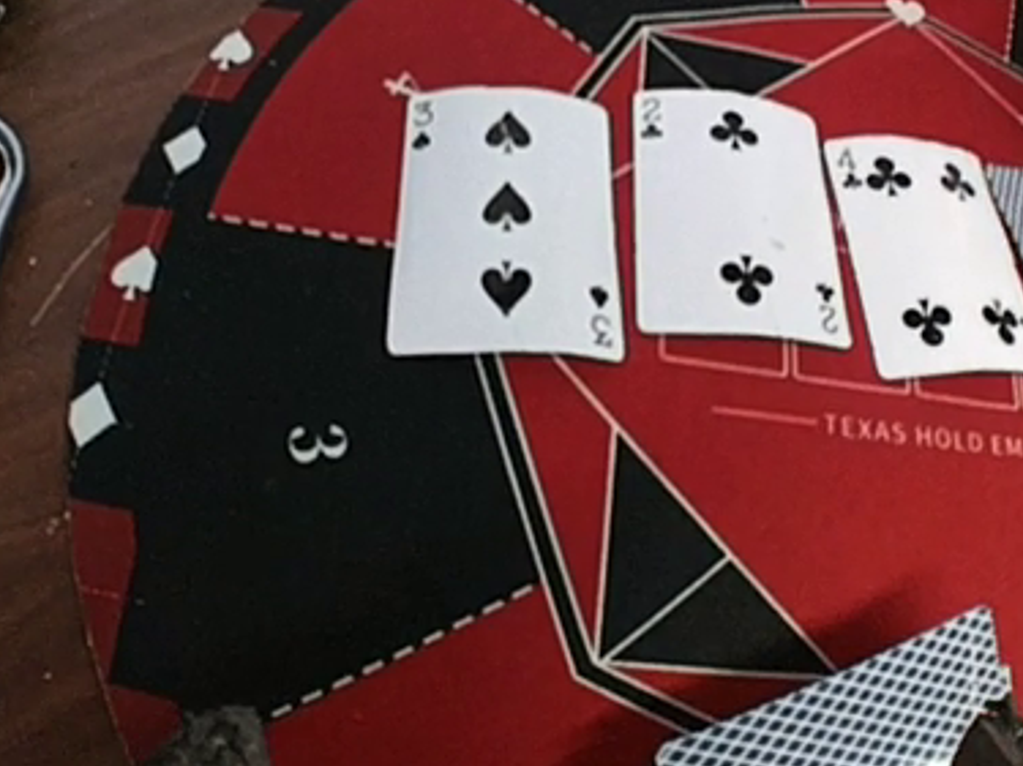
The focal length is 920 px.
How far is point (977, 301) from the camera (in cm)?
25.8
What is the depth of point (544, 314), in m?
0.232
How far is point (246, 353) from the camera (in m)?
0.218
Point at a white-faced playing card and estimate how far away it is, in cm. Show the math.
Position in the image: (506, 246)
Edges: (399, 220), (614, 226)
Apparent size = √((614 - 399)² + (226 - 220)²) = 215 px
True size ≈ 5.9 cm
Depth = focal length · true size / apparent size = 920 · 5.9 / 215 = 25.2 cm
